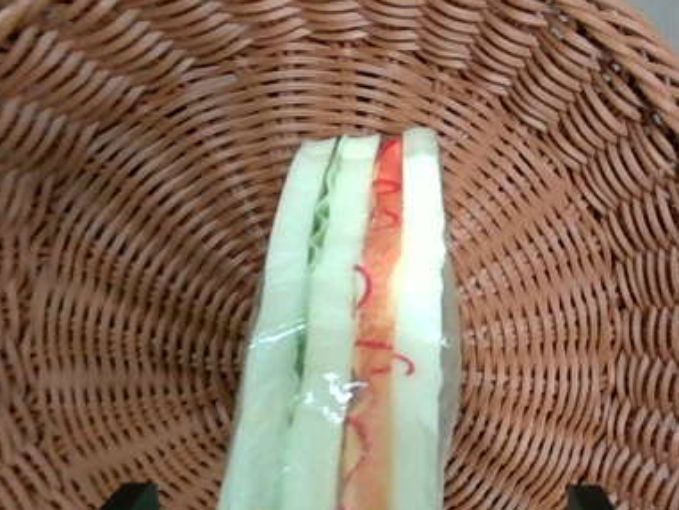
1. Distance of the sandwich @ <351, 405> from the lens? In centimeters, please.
16.6 cm
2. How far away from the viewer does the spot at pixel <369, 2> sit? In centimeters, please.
22.6 cm
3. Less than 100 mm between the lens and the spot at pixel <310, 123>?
no
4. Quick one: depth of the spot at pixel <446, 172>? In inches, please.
9.6 in
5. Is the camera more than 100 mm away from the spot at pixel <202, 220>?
yes
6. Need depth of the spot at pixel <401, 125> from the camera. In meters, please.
0.244 m
